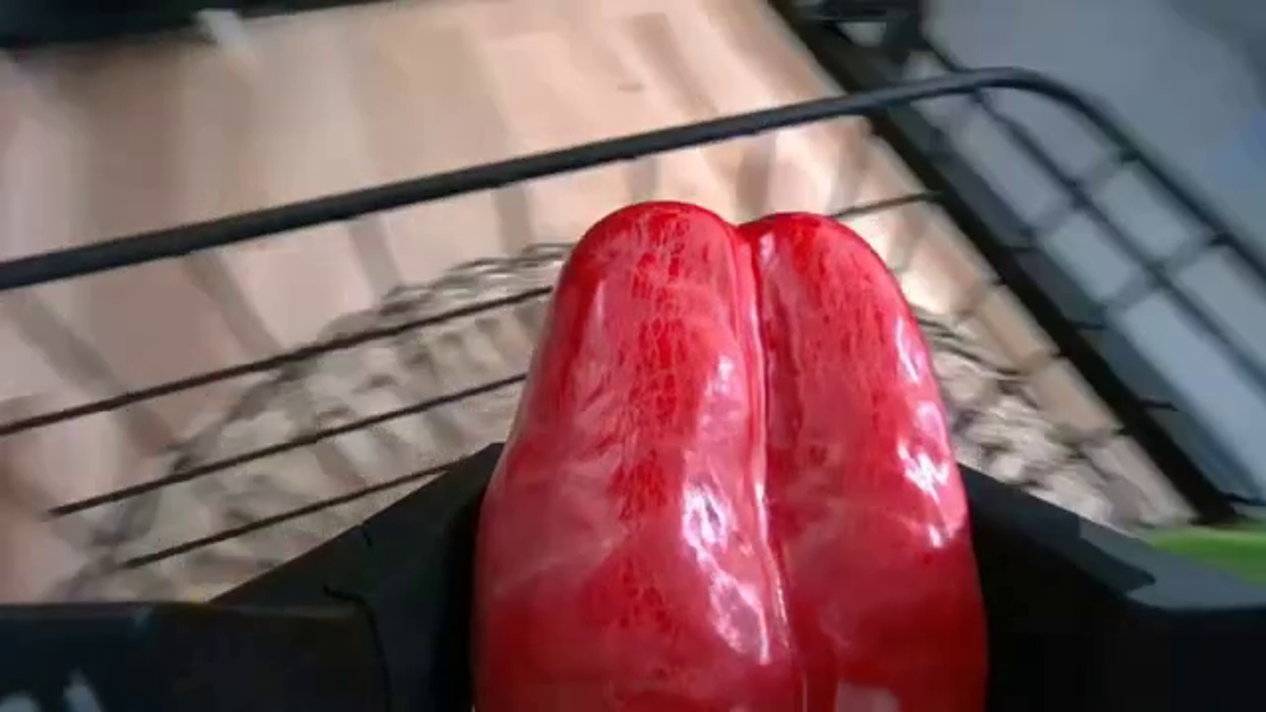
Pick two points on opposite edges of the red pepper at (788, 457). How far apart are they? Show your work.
Actual size ≈ 5.4 cm
Edge pixels: (503, 457), (952, 457)
Size in the image = 952 - 503 = 449 px
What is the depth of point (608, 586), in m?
0.065
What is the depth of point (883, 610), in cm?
6.7
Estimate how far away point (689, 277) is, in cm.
8.2
